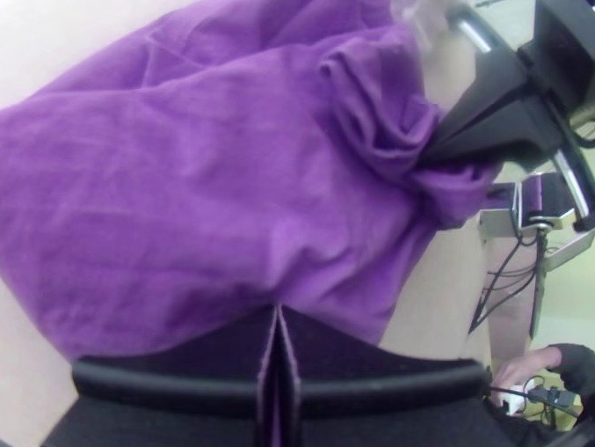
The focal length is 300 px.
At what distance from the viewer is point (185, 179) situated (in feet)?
0.313

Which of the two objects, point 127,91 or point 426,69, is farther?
point 426,69

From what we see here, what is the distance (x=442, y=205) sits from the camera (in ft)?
0.510

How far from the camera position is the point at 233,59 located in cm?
11.2

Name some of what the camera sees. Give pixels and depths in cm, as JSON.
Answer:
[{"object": "purple shirt", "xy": [165, 202], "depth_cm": 9.1}]

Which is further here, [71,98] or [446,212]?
[446,212]

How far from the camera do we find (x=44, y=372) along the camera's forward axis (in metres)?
0.083

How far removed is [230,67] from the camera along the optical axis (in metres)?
0.105

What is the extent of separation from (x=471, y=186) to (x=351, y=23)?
0.361 feet

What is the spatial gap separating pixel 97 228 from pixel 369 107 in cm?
11.7

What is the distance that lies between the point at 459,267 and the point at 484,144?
9.45 inches

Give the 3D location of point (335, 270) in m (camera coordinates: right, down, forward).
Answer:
(0.015, 0.019, 0.120)

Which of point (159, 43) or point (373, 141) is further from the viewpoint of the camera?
point (373, 141)

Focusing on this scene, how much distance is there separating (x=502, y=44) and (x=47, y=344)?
0.964 feet

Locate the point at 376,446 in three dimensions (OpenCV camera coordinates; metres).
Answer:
(0.012, 0.030, 0.033)

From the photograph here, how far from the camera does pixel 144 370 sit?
3.7 centimetres

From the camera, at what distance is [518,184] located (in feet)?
1.234

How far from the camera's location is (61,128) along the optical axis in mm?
74
